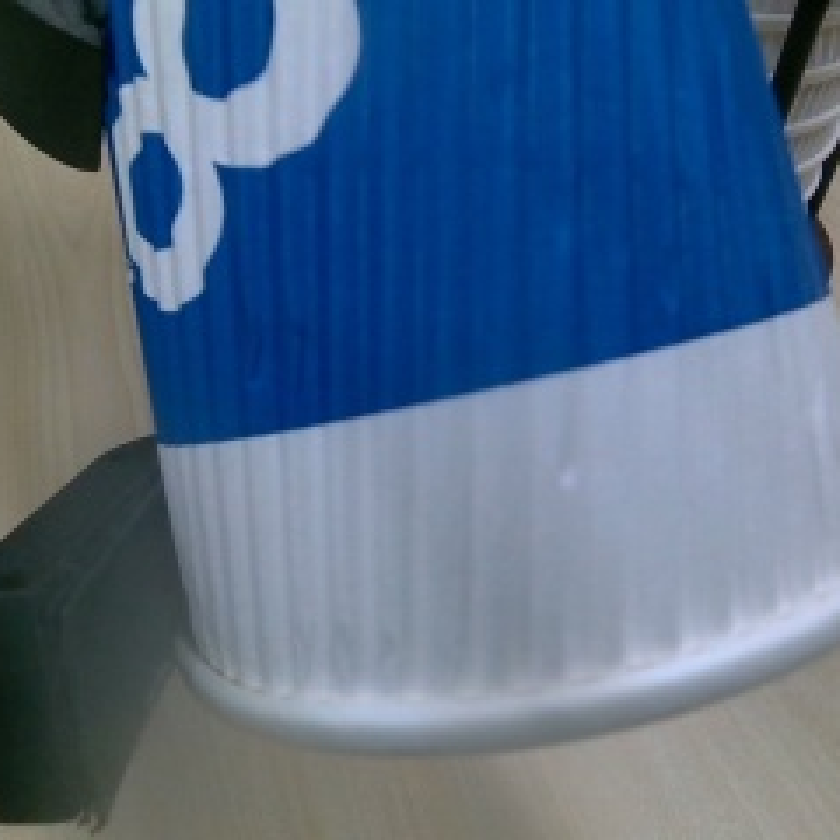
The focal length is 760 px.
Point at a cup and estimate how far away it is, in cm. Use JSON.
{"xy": [474, 351], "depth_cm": 5.3}
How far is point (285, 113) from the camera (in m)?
0.061
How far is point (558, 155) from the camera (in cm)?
5.0
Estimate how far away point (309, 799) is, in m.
0.177
